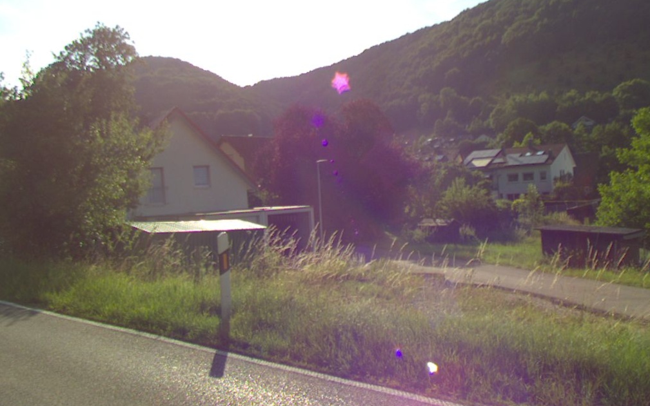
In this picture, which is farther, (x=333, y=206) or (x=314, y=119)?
(x=314, y=119)

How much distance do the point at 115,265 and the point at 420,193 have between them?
114 feet

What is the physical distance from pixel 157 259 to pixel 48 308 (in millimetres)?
2830

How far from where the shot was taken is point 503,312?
12419 mm

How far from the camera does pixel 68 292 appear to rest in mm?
10063

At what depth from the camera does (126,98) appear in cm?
2207

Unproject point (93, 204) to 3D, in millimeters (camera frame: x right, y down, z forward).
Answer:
(-5705, 44, 16016)

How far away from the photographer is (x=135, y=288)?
31.6ft

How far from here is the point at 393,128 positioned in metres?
45.8

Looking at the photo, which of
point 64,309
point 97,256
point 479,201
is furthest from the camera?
point 479,201

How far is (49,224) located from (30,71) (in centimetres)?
373

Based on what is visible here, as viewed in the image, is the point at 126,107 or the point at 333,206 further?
the point at 333,206

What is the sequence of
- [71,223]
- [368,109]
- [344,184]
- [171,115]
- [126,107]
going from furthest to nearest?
1. [368,109]
2. [344,184]
3. [171,115]
4. [126,107]
5. [71,223]

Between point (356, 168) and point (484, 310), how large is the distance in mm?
28923

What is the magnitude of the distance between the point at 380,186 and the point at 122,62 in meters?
21.2

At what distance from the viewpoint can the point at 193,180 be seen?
126ft

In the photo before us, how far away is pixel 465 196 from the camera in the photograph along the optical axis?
49.7 m

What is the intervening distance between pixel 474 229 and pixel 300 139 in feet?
48.7

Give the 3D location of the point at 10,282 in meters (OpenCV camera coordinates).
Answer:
(-5.44, 1.34, 11.32)

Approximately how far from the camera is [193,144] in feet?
126

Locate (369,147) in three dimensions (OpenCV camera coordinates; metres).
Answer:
(3.06, -3.74, 44.21)

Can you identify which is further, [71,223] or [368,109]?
[368,109]

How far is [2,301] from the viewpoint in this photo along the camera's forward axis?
34.2 feet
